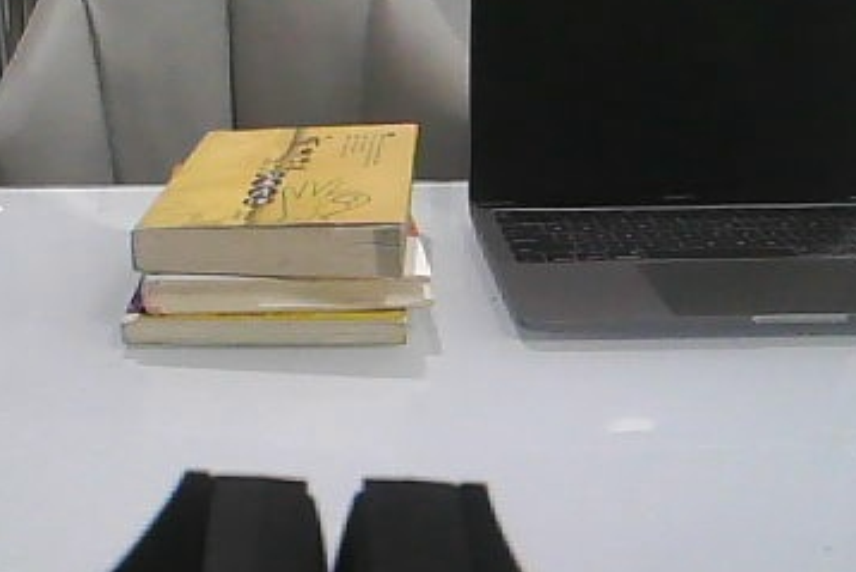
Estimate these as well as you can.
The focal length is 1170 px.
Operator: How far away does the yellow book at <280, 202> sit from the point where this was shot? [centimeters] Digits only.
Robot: 64.9
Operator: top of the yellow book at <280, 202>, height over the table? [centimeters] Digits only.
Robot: 7.0
